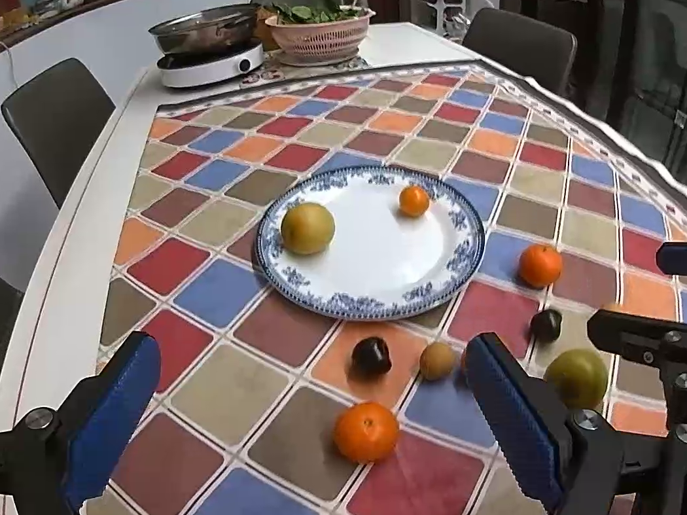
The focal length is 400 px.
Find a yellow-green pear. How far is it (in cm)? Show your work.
Pixel: (308, 228)
Edges: (279, 227), (335, 230)
Span in the image = √((335 - 279)² + (230 - 227)²) = 56 px
Physical span ≈ 5.0 cm
Depth = focal length · physical span / span in the image = 400 · 5.0 / 56 = 35.7 cm
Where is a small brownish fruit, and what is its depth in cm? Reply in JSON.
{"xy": [437, 360], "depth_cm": 25.4}
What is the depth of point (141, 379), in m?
0.100
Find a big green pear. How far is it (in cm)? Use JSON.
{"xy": [576, 377], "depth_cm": 20.0}
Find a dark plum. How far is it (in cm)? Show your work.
Pixel: (370, 355)
Edges: (371, 336), (371, 377)
Span in the image = 377 - 336 = 41 px
Physical span ≈ 2.8 cm
Depth = focal length · physical span / span in the image = 400 · 2.8 / 41 = 27.3 cm
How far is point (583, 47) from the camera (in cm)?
137.8
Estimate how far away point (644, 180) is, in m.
0.420
